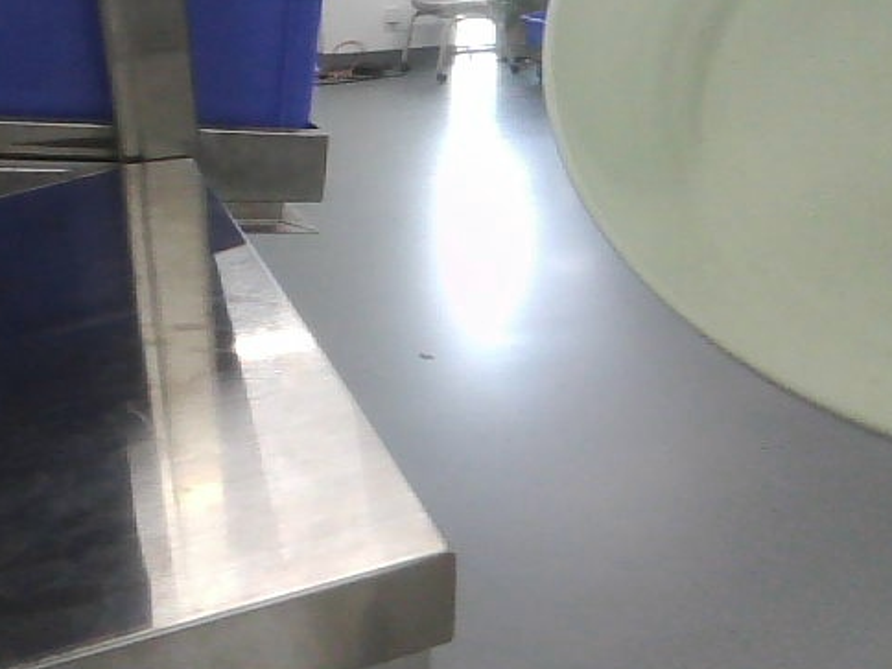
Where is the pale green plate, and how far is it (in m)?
(747, 65), 0.241 m
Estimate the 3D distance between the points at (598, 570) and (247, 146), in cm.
93.9
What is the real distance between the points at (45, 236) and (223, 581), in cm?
62.4
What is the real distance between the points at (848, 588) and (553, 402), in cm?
70.1
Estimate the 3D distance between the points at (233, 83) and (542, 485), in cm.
102.9
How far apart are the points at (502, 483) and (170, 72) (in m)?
1.110
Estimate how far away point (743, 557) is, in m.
1.430
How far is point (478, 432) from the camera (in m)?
1.825
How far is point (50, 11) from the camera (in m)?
0.773
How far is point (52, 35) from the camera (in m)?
0.777
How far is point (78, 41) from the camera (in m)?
0.787
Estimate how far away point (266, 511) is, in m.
0.321
